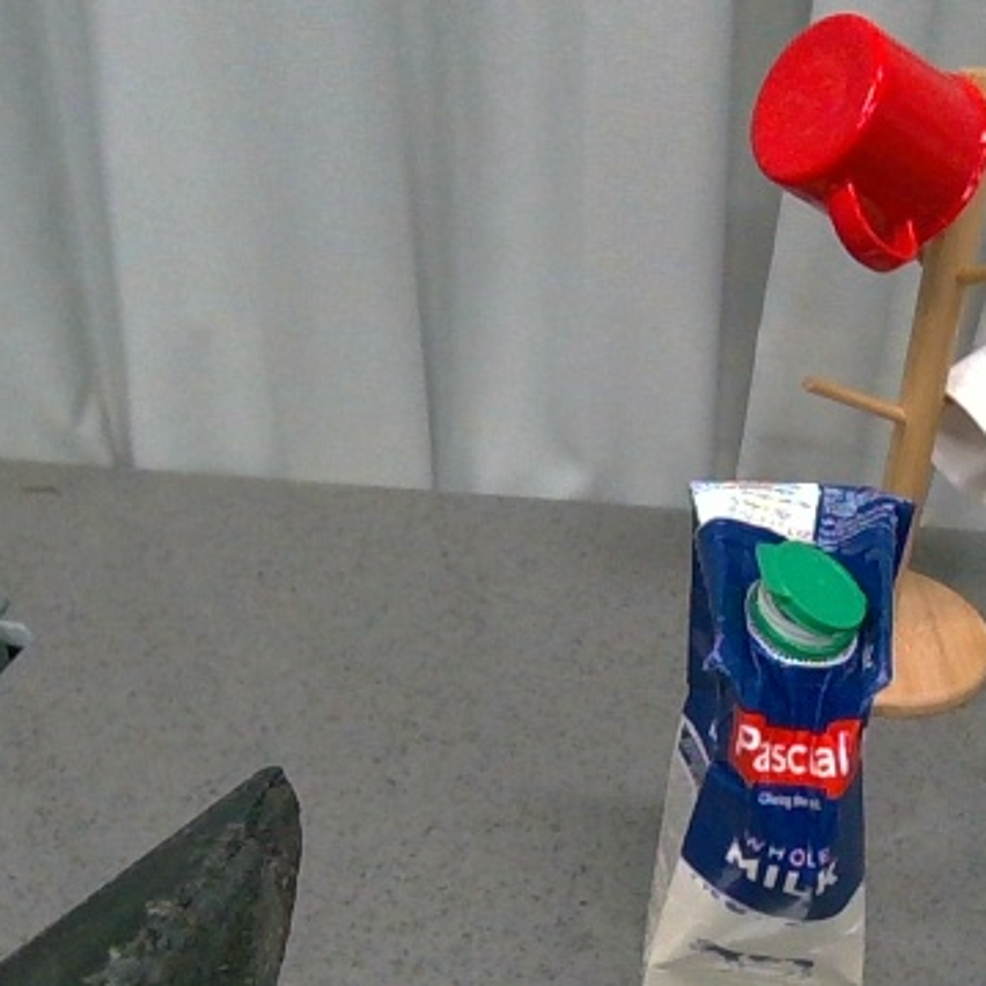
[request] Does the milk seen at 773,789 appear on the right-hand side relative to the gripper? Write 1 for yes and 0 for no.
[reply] 1
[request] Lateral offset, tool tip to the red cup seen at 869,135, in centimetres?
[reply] Right by 7.3 cm.
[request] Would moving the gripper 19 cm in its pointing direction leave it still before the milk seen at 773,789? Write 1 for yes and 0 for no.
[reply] 0
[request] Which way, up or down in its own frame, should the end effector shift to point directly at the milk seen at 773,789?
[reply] Down.
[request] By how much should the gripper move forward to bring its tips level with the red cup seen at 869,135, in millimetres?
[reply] 356 mm.
